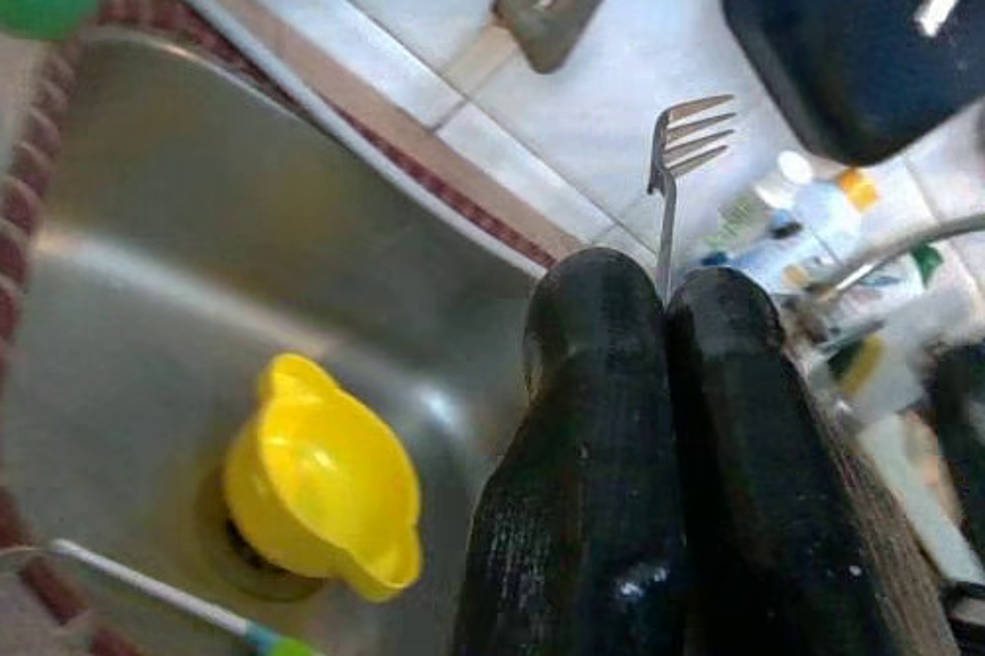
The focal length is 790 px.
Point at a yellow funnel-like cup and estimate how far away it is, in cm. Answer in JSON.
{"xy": [327, 484], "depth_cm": 45.3}
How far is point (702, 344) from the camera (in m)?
0.08
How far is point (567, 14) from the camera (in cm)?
47.4
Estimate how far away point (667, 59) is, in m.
0.60
